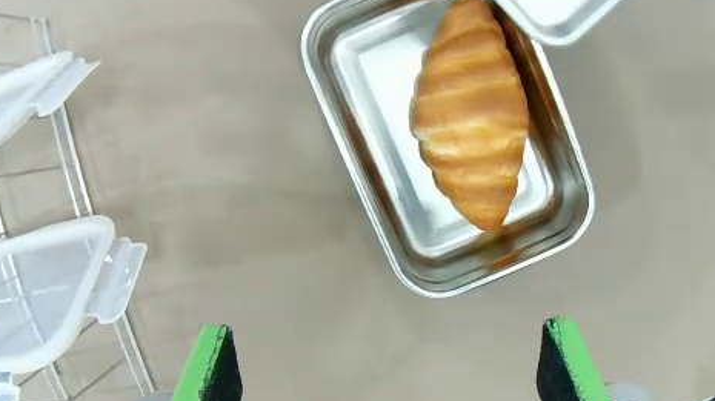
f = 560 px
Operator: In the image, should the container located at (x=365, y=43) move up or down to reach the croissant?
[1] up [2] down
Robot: [2]
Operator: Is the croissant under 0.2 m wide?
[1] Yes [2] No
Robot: [1]
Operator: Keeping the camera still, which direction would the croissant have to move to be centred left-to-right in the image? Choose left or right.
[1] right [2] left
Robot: [2]
